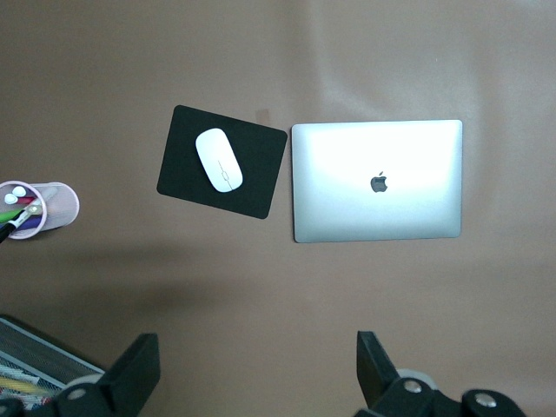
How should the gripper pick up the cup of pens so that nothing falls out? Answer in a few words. Grip its sides gently, keep it upright
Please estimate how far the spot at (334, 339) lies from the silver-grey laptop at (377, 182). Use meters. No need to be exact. 0.30 m
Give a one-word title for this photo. Workspace
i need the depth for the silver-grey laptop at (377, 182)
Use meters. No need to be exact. 0.60 m
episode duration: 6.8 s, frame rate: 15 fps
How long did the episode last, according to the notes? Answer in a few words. 6.8 seconds
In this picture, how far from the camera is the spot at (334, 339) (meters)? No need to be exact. 0.64 m
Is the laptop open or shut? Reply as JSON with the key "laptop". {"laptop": "shut"}
